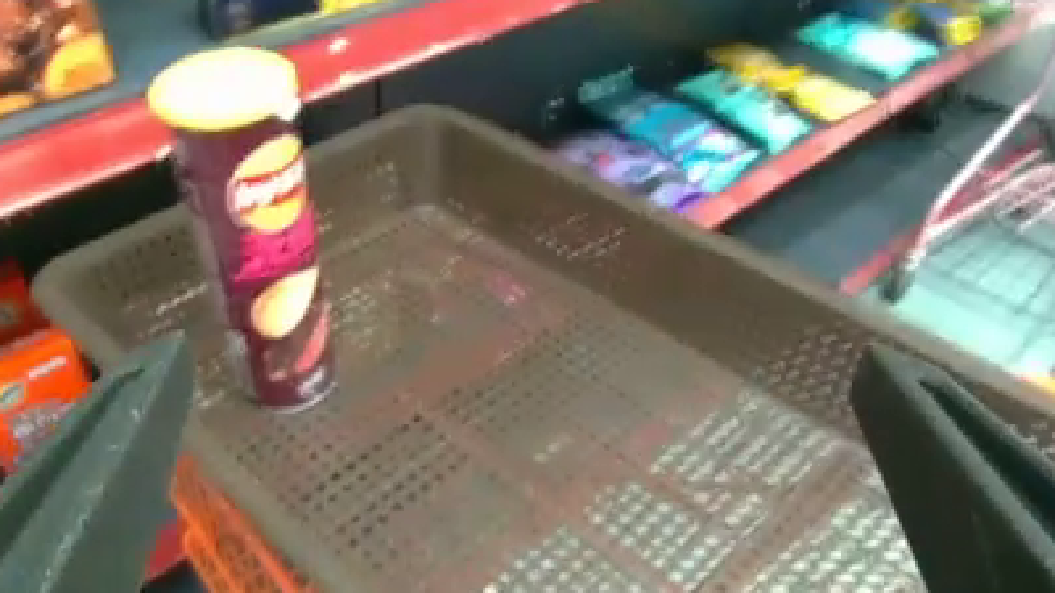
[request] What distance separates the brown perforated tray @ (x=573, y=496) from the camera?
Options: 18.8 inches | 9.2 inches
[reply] 18.8 inches
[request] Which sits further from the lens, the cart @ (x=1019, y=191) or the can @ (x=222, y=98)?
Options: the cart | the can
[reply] the cart
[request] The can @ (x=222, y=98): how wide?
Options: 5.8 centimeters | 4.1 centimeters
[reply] 5.8 centimeters
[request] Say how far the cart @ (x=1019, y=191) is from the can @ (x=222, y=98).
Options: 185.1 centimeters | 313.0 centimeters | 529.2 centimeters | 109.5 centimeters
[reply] 185.1 centimeters
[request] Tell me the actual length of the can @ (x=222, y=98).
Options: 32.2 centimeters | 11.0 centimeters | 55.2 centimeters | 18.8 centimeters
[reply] 18.8 centimeters
